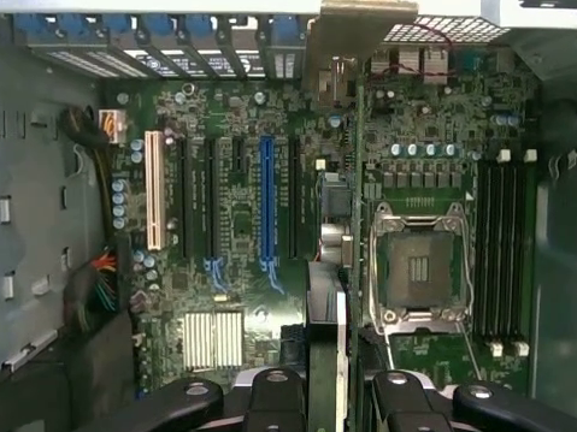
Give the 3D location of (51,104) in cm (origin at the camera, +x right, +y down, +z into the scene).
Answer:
(-13.9, -6.6, 27.9)

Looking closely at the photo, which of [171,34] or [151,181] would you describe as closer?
[171,34]

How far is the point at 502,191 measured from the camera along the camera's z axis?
35.4cm

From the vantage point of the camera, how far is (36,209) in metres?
0.27

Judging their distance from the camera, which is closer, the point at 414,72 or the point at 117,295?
the point at 414,72

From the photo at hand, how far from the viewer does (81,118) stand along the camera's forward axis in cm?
29.0

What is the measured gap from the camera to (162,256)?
0.36m

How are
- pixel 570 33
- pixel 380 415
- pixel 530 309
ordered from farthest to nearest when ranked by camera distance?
pixel 530 309 → pixel 570 33 → pixel 380 415

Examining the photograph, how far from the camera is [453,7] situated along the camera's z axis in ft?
0.64

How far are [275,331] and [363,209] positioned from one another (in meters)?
0.11

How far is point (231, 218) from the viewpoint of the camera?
35.8 cm

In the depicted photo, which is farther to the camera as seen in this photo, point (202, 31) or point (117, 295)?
point (117, 295)

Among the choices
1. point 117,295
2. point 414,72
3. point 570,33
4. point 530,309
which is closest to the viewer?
point 570,33

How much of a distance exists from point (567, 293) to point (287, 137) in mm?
226

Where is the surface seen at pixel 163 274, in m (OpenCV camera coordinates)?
(-0.094, 0.044, 0.362)

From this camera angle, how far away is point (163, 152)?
34.9 cm

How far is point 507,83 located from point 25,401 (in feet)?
1.20

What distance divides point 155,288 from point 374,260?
166 millimetres

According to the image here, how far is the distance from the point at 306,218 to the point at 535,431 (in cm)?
27.5

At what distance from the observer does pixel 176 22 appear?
0.765ft

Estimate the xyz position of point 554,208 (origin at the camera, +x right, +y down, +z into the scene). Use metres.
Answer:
(0.195, -0.005, 0.339)

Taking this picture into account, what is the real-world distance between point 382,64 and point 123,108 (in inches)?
7.51

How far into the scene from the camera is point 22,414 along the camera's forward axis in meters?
0.24
